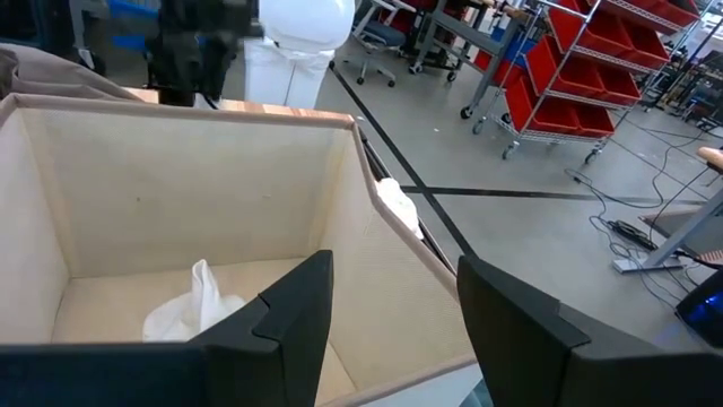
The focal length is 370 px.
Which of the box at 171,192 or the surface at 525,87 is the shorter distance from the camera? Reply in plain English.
The box at 171,192 is the nearer one.
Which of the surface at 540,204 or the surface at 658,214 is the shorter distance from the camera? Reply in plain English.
The surface at 540,204 is the nearer one.
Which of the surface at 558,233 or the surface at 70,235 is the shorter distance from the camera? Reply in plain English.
The surface at 70,235 is the nearer one.
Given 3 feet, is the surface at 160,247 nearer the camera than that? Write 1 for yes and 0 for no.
1
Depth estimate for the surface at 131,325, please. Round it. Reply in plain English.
About 1 foot from the camera.
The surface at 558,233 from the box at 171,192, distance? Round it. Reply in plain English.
8 feet
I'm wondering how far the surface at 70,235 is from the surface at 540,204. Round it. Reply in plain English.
My estimate is 9 feet.
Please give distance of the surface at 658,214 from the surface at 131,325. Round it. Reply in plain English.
About 13 feet apart.
